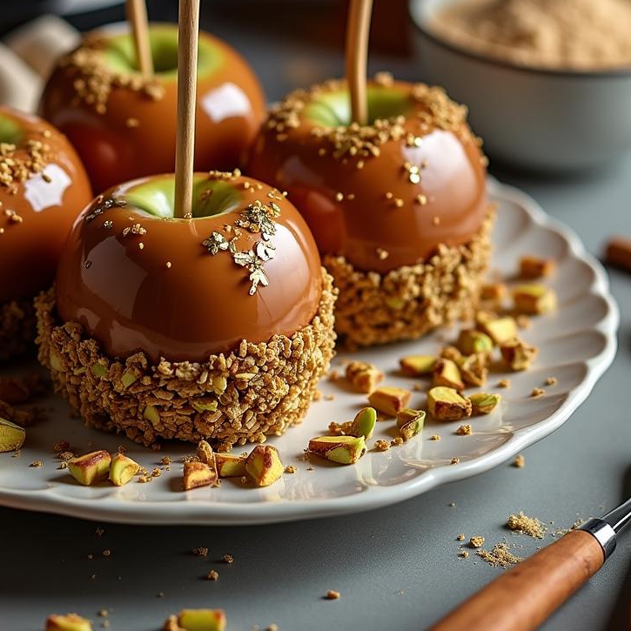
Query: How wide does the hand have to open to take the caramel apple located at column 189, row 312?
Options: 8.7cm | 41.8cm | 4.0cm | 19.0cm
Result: 8.7cm
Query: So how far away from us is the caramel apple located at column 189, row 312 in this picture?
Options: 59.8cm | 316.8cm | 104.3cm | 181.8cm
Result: 59.8cm
